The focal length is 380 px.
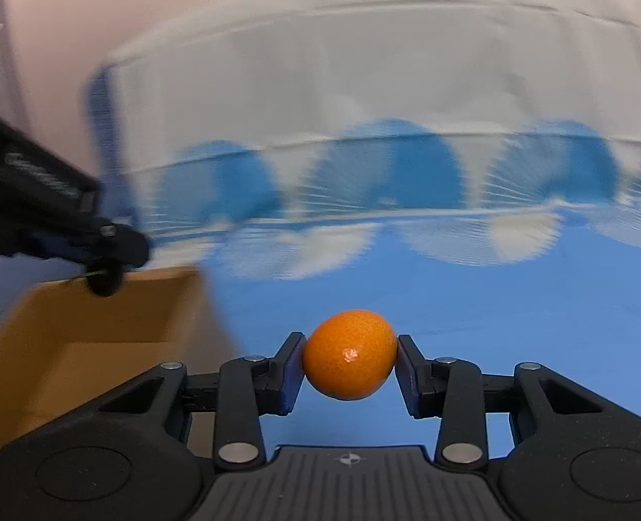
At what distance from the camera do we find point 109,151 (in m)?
0.66

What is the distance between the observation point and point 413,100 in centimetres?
54.5

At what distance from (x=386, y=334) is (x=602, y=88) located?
25.19 inches

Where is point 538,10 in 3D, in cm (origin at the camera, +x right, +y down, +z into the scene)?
(34.5, -40.9, 44.4)

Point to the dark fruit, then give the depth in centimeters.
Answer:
(103, 283), 17.6 centimeters

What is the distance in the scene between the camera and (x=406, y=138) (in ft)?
1.86

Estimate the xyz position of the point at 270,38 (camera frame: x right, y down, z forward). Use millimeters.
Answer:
(-88, -359, 543)

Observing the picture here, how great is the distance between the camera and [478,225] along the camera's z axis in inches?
21.80

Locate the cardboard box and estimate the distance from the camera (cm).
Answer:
(116, 315), 42.3 cm

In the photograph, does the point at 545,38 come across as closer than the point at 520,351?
No

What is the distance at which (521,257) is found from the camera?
1.556ft

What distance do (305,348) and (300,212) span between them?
20.48 inches

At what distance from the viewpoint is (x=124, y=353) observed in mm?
428

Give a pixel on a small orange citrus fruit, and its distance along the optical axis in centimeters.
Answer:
(348,354), 12.5 centimeters

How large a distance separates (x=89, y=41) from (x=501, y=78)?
3.077 ft

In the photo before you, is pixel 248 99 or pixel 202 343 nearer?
pixel 202 343

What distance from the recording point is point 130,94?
0.61m

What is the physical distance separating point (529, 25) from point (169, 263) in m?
0.75

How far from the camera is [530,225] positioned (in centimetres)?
52.6

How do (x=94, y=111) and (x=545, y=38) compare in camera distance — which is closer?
(x=545, y=38)
